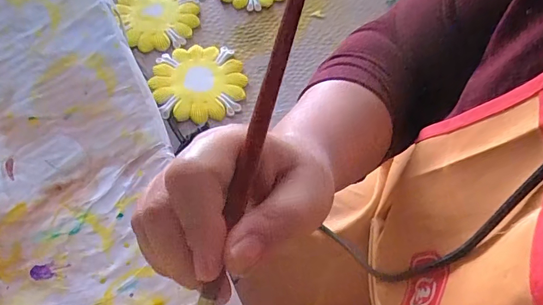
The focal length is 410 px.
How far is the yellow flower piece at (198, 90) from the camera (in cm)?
54.3
